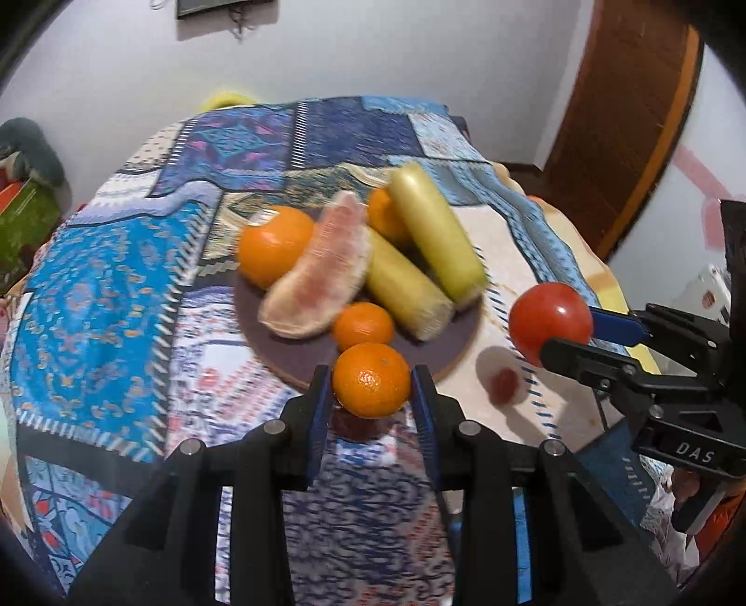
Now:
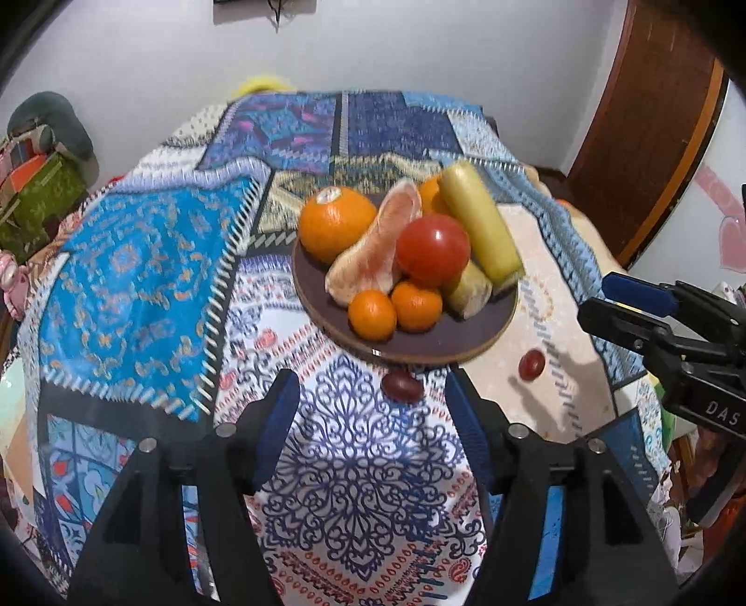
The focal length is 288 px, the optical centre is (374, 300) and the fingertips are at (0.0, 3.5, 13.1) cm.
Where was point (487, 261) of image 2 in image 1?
[444, 275]
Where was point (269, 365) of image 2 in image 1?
[212, 406]
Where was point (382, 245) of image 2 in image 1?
[321, 267]
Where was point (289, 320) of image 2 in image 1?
[231, 356]
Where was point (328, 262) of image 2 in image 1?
[266, 290]
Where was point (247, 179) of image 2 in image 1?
[195, 203]
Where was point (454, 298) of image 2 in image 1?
[409, 320]
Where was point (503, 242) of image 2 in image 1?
[461, 252]
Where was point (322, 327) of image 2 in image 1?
[263, 362]
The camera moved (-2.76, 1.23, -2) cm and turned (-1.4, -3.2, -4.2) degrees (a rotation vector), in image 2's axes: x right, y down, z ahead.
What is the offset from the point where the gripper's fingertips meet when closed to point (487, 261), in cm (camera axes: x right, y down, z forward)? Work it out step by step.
Same point in image 1: (444, 275)
Lens distortion: too large to triangulate
Depth by eye: about 20.9 cm
Right of the camera: about 8.8 cm
Down from the camera: about -3.0 cm
Offset = (right, down, depth) - fingertips = (8.8, -3.0, 20.9) - (0.0, 3.5, 13.1) = (8.8, -6.5, 7.8) cm
Would the fingertips close on that exact spot? no
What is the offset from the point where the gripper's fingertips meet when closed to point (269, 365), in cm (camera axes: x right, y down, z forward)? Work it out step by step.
Same point in image 1: (212, 406)
Lens distortion: too large to triangulate
Depth by eye: about 17.9 cm
Right of the camera: about -7.0 cm
Down from the camera: about 4.3 cm
Offset = (right, down, depth) - fingertips = (-7.0, 4.3, 17.9) - (0.0, 3.5, 13.1) = (-7.0, 0.8, 4.8) cm
Would the fingertips close on that exact spot? no
